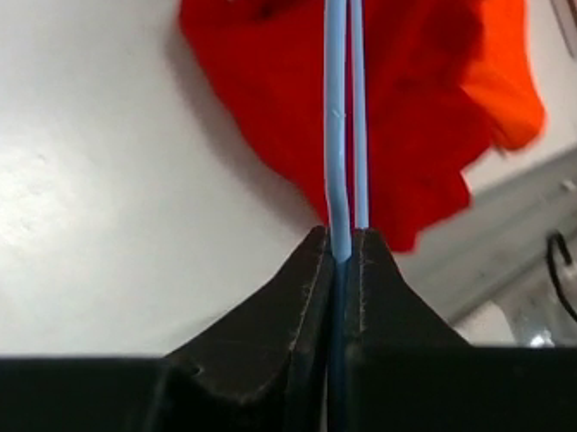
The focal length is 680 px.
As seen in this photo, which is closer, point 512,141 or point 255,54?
point 255,54

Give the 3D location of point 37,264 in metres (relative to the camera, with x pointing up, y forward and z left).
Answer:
(-0.020, 0.311, 0.109)

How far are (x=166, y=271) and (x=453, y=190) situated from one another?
21.4 cm

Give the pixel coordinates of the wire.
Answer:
(338, 4)

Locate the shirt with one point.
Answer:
(417, 4)

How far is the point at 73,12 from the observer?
1.119ft

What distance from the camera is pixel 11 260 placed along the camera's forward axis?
30.5 cm

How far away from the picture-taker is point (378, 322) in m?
0.091

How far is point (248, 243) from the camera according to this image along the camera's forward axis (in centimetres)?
38.4

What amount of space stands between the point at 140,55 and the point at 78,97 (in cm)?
4.3

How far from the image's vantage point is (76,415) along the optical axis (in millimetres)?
35

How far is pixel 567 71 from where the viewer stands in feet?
2.258

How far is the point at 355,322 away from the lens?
9.1cm

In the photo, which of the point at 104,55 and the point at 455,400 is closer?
the point at 455,400

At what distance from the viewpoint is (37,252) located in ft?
1.024

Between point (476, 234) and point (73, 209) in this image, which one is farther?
point (476, 234)

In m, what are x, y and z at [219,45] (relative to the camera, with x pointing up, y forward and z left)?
(0.091, 0.360, 0.036)

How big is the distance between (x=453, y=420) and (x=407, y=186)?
16.07 inches

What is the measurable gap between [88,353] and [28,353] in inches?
1.02
